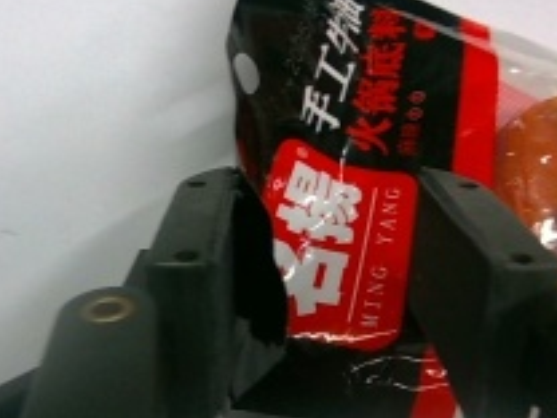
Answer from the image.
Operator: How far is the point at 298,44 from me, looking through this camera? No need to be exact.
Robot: approximately 13 centimeters
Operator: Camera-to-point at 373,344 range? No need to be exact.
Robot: approximately 10 centimeters
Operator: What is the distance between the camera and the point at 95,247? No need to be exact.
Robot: approximately 11 centimeters
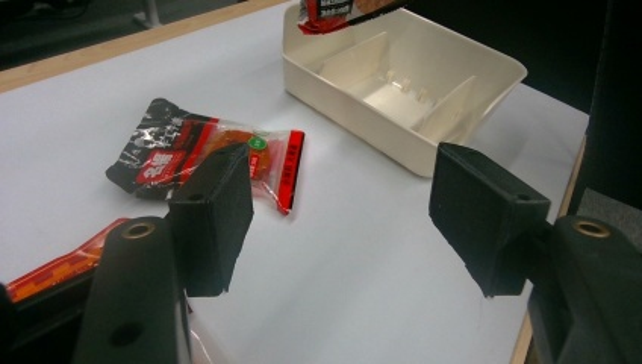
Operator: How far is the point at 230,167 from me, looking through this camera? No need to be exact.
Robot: approximately 9 centimeters
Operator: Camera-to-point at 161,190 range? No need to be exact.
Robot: approximately 26 centimeters
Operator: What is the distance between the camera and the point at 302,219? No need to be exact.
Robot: approximately 28 centimeters
